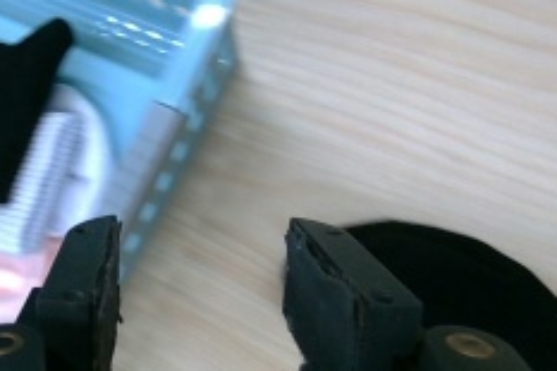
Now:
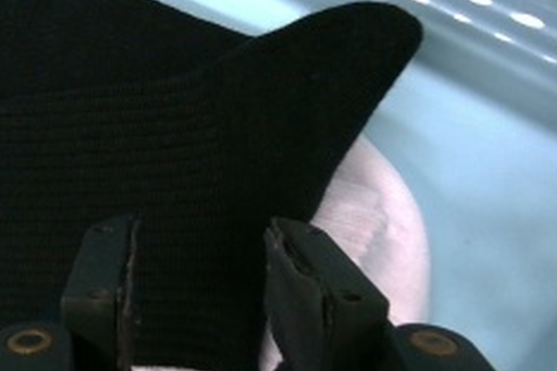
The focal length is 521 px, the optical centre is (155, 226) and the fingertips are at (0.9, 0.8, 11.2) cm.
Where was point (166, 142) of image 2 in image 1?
out of view
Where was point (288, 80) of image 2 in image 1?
[29, 63]
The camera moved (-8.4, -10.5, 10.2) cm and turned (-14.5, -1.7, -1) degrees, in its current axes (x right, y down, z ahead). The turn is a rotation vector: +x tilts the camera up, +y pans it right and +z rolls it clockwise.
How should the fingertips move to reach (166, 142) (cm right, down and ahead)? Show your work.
Match in image 1: out of view, so can't triangulate
Depth by eye ~ 12.6 cm
Right of the camera = (x - centre x) * depth / focal length = (166 - 155) * 12.6 / 521 = 0.3 cm
Down from the camera = (y - centre y) * depth / focal length = (142 - 226) * 12.6 / 521 = -2.0 cm
From the fingertips = (right, down, depth) - fingertips = (0.3, -2.0, 12.6) - (0.9, 0.8, 11.2) = (-0.6, -2.8, 1.4) cm
Is that point where the fingertips would close? no
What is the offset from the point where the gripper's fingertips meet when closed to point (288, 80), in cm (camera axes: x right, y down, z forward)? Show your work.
Match in image 1: (29, 63)
Lens distortion: small
Without the rotation = (29, 63) rotated by (14.5, 1.7, 1) degrees = (35, -99)
Shift in x = 35 - 288 = -253 px
Pixels from centre = 35 - 155 = -120 px
Depth = (focal length * move right - pixels from centre * move ahead) / shift = (521 * (-8.4) - (-120) * 10.2) / (-253) = (-4376.4 - (-1224)) / (-253) = -3152.4 / (-253) = 12.5 cm
Right of the camera = (x - centre x) * depth / focal length = (288 - 155) * 12.5 / 521 = 3.2 cm
Down from the camera = (y - centre y) * depth / focal length = (80 - 226) * 12.5 / 521 = -3.5 cm
From the fingertips = (right, down, depth) - fingertips = (3.2, -3.5, 12.5) - (0.9, 0.8, 11.2) = (2.3, -4.3, 1.3) cm
Is that point where the fingertips would close? no
